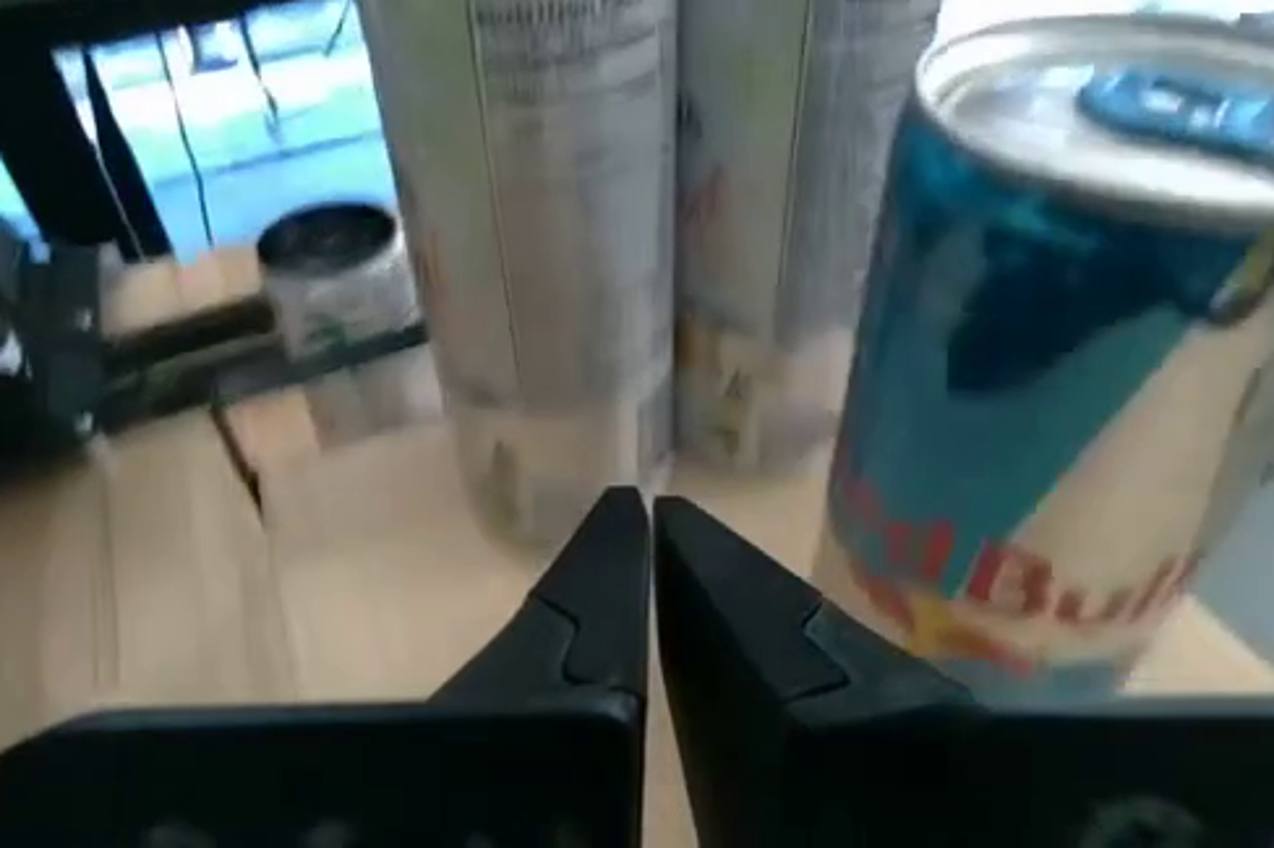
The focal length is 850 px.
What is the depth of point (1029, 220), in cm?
8.6
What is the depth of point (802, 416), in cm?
21.2
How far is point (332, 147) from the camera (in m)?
2.644
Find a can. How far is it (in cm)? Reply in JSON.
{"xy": [515, 1], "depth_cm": 12.6}
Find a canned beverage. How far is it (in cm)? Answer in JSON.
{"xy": [1136, 249], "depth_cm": 8.1}
